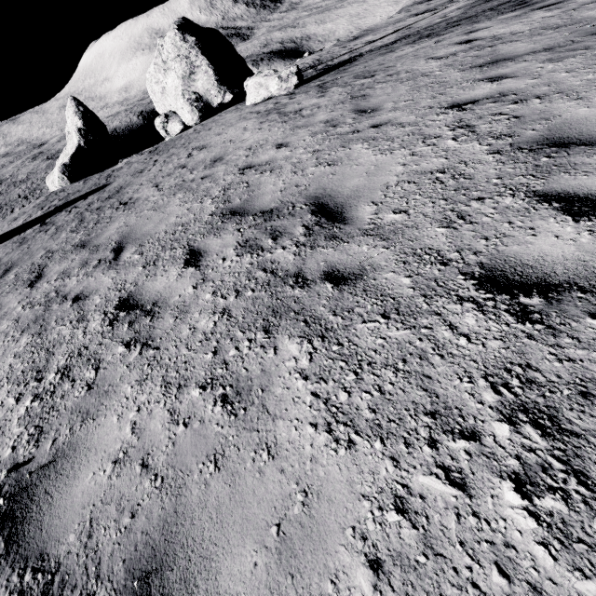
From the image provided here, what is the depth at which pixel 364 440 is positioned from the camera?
173 centimetres

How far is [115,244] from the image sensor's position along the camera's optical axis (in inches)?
229

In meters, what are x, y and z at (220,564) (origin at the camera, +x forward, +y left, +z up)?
(1.55, 0.40, -1.38)

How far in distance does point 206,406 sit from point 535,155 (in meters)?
4.00

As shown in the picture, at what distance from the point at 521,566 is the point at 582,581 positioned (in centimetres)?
19

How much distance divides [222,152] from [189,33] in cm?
1794

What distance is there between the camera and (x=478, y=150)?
11.7 ft

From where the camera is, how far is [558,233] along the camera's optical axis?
2297 millimetres

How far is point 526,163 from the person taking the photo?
10.0 feet

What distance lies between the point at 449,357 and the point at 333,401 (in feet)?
2.60

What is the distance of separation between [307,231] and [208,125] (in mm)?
14952

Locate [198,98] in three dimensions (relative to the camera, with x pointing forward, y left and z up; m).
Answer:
(20.16, 6.71, 13.51)

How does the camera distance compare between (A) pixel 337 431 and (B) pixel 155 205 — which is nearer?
(A) pixel 337 431

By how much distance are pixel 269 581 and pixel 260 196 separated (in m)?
4.74

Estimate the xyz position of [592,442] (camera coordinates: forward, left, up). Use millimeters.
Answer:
(1389, -1373, -675)

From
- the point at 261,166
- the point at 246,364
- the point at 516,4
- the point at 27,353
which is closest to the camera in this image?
the point at 246,364

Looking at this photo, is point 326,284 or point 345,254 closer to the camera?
point 326,284

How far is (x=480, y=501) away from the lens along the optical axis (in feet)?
4.52

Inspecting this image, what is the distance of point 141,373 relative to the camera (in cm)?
279

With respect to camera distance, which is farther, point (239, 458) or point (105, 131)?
point (105, 131)

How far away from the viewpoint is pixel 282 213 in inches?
166

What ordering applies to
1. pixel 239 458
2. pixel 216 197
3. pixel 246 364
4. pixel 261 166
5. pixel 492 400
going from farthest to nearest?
pixel 261 166 → pixel 216 197 → pixel 246 364 → pixel 239 458 → pixel 492 400

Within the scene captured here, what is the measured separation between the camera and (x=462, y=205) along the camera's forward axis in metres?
2.95
